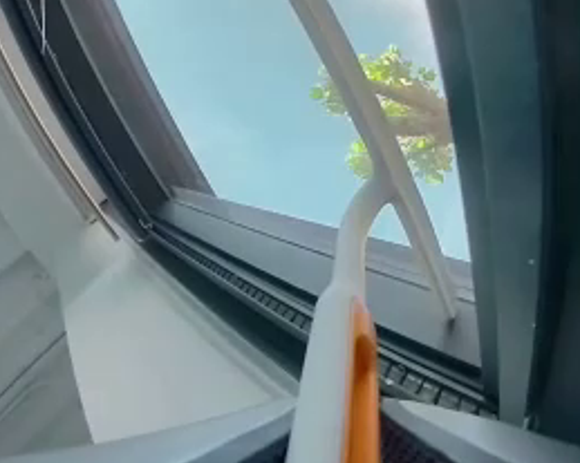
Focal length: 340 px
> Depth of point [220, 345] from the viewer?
17.5 inches.
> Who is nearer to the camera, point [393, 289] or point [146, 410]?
Point [393, 289].
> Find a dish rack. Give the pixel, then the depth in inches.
I can't answer that: there isn't a dish rack in the photo.
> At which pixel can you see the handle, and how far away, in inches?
[339, 343], 4.1 inches
